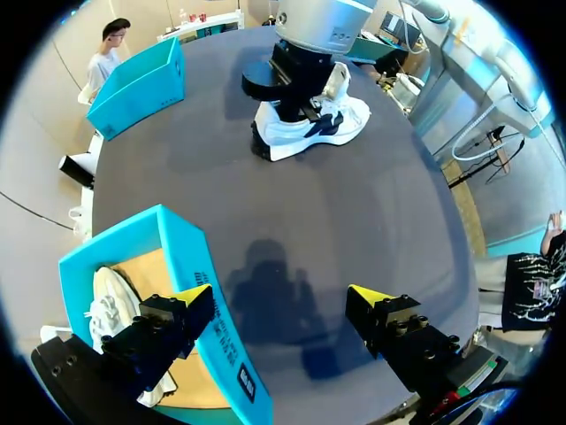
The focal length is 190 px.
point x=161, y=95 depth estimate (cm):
36.0
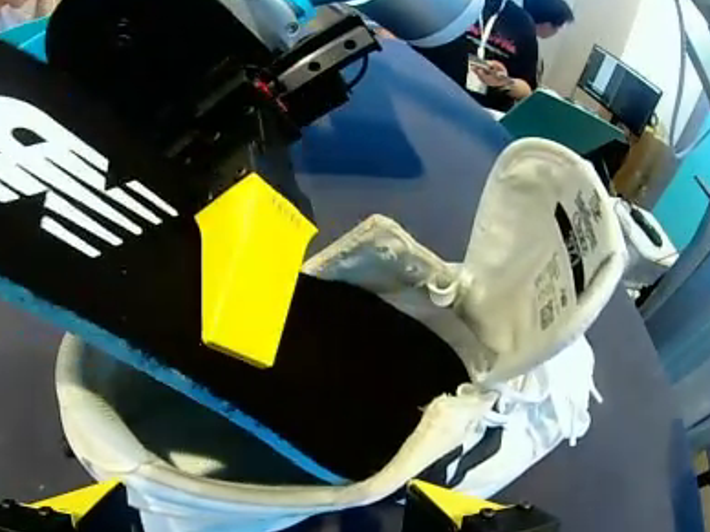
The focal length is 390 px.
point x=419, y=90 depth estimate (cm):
61.4
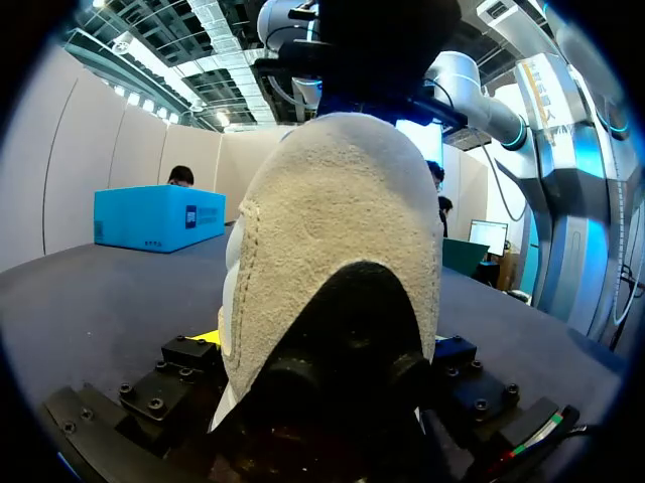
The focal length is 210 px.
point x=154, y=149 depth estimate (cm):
165.3
